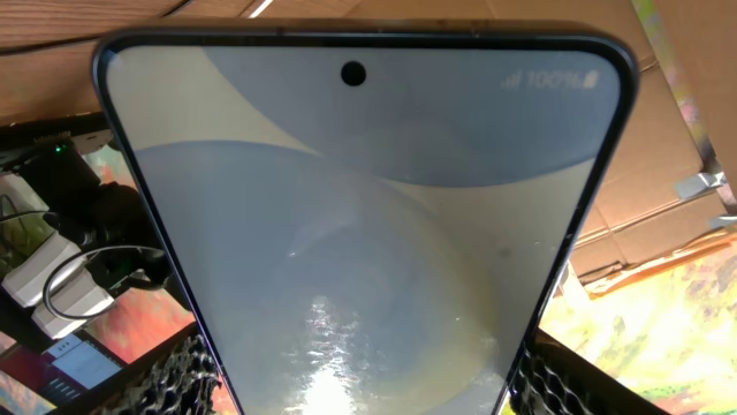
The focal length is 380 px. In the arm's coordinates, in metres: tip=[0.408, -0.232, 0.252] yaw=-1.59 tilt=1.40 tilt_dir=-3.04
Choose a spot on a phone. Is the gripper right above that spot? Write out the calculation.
Phone: pixel (366, 159)
Where the gripper would land: (365, 340)
Error right in the picture ≈ 0.028 m
Error up in the picture ≈ 0.026 m
Picture right, in the arm's axes = (cos(yaw), sin(yaw)) = (cos(-1.59), sin(-1.59)) = (-0.019, -1.000)
Picture up, in the arm's axes = (-sin(yaw), cos(yaw)) = (1.000, -0.019)
Move = error right × picture right + error up × picture up = 0.028 × (-0.019, -1.000) + 0.026 × (1.000, -0.019) = (0.025, -0.028) m
New position = tip + move = (0.408, -0.232) + (0.025, -0.028) = (0.433, -0.260) m
Length of the move = √(0.025² + (-0.028)²) = 0.038 m
Lined up (within 0.02 m)? 0.038 ≥ 0.02, so no
